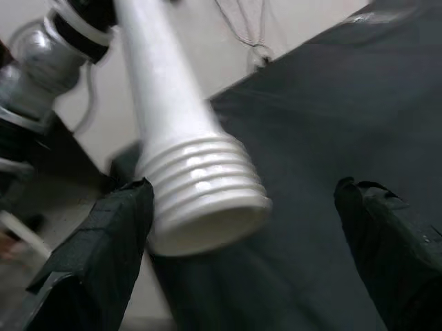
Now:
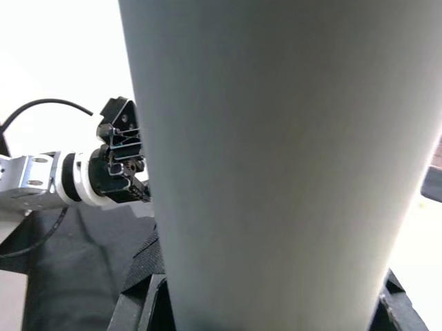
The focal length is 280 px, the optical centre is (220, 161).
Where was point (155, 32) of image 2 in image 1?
out of view
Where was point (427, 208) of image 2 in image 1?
out of view
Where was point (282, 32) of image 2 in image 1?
out of view
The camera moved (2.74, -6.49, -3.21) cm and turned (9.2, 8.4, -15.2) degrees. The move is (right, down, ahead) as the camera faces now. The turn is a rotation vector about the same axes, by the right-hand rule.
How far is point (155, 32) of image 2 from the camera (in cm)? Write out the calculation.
Match in image 1: out of view, so can't triangulate
Estimated depth ≈ 4.1 cm
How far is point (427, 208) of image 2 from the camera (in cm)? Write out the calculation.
Match in image 1: out of view, so can't triangulate
Estimated depth ≈ 42.3 cm
